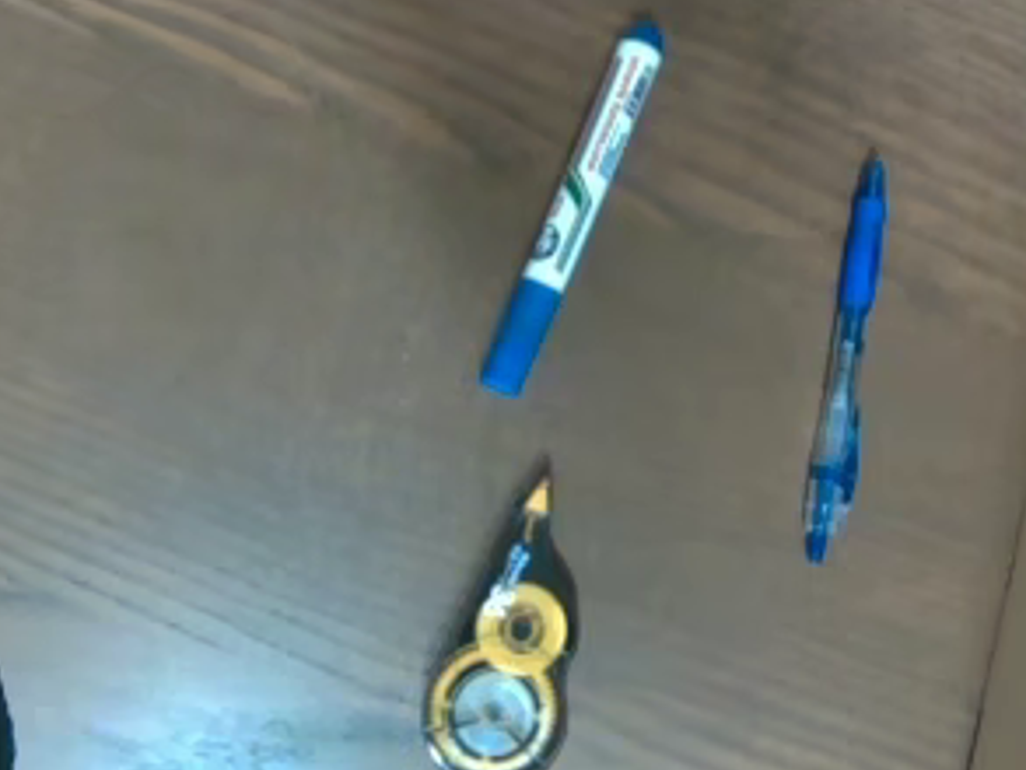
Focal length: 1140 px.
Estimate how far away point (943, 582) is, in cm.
39.4
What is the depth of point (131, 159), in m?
0.386
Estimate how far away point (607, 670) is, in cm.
37.8
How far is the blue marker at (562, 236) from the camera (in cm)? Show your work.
True size ≈ 13.9 cm
Endpoints: (497, 391), (651, 27)
Apparent size = sqrt((651 - 497)^2 + (391 - 27)^2) = 395 px
Depth = focal length * true size / apparent size = 1140 * 13.9 / 395 = 40.1 cm
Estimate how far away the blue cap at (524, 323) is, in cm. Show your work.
True size ≈ 3.7 cm
Endpoints: (497, 388), (541, 285)
Apparent size = sqrt((541 - 497)^2 + (388 - 285)^2) = 112 px
Depth = focal length * true size / apparent size = 1140 * 3.7 / 112 = 37.7 cm
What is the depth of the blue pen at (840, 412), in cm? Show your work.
True size ≈ 14.6 cm
Endpoints: (822, 563), (872, 156)
Apparent size = sqrt((872 - 822)^2 + (563 - 156)^2) = 410 px
Depth = focal length * true size / apparent size = 1140 * 14.6 / 410 = 40.6 cm
